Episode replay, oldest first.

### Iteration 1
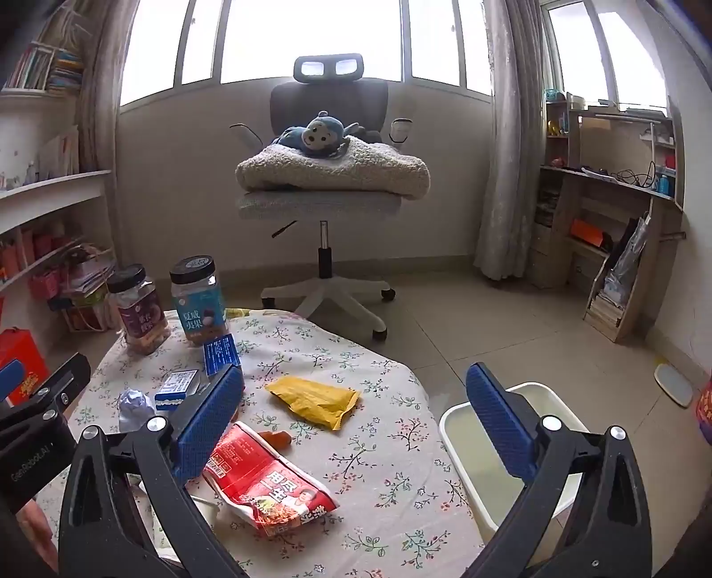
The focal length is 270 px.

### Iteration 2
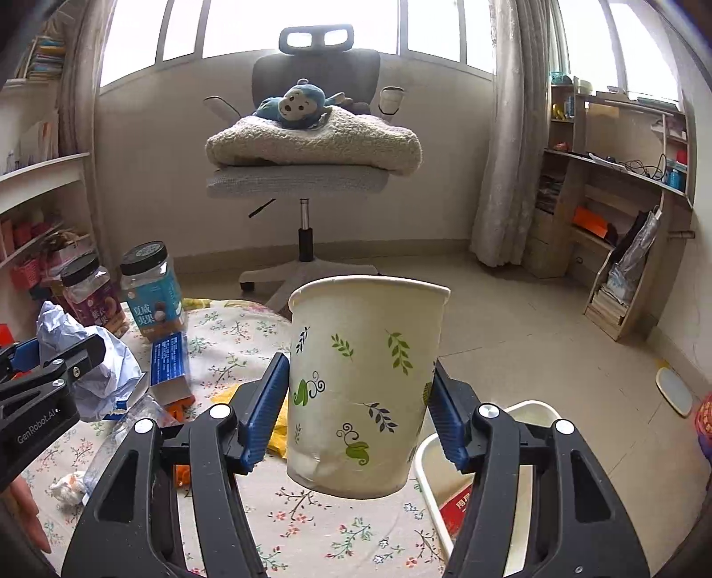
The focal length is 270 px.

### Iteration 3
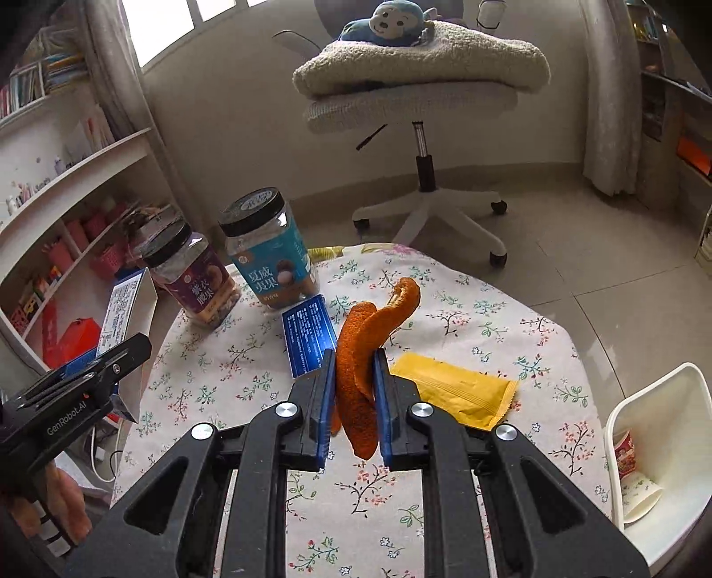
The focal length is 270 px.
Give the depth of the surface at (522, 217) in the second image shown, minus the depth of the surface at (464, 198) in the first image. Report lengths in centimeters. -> -24.1 centimeters
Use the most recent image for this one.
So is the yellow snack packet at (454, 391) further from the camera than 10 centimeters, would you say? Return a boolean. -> True

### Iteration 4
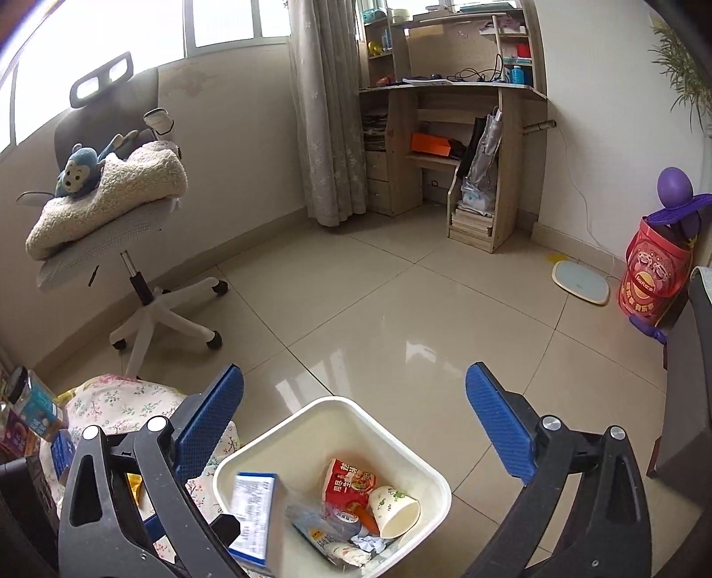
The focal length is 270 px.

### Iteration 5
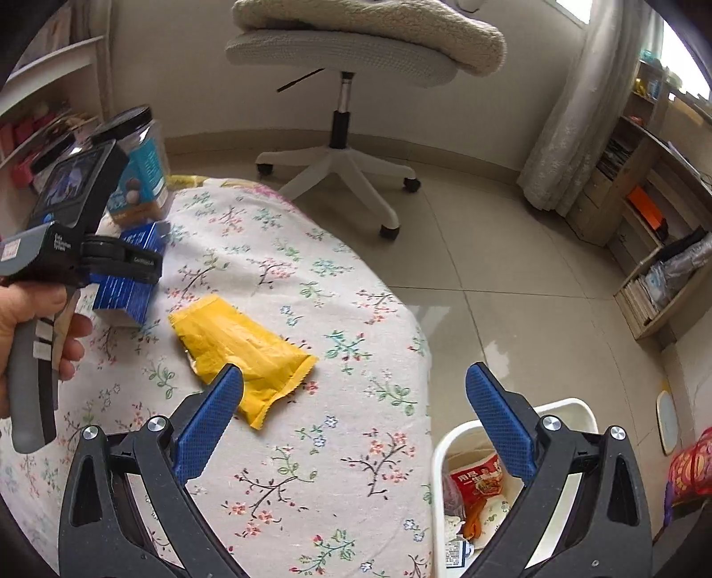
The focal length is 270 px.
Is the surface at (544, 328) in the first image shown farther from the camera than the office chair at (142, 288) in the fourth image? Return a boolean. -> True
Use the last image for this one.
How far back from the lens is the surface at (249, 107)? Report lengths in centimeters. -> 88.7 centimeters
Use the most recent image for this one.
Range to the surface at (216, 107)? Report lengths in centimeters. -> 85.0 centimeters
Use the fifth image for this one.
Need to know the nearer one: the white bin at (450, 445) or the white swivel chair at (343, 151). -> The white bin
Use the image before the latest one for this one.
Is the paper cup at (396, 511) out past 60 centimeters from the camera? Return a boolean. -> False
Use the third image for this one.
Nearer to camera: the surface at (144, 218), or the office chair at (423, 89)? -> The office chair at (423, 89)
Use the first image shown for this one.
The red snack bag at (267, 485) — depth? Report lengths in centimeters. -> 21.7 centimeters
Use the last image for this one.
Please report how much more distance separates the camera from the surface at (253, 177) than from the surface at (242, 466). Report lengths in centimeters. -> 71.4 centimeters
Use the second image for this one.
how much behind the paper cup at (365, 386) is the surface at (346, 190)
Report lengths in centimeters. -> 53.2 centimeters
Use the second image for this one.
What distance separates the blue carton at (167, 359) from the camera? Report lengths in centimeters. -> 29.6 centimeters
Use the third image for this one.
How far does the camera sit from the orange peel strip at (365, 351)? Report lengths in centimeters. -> 11.0 centimeters
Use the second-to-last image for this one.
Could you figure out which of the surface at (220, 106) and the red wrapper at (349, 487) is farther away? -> The surface at (220, 106)
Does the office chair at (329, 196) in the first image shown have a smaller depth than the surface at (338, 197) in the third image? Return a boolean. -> True
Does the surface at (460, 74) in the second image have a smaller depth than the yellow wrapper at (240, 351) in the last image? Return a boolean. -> False
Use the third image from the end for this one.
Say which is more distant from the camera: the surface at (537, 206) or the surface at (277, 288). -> The surface at (537, 206)
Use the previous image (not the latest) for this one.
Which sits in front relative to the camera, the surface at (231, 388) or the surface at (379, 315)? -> The surface at (231, 388)
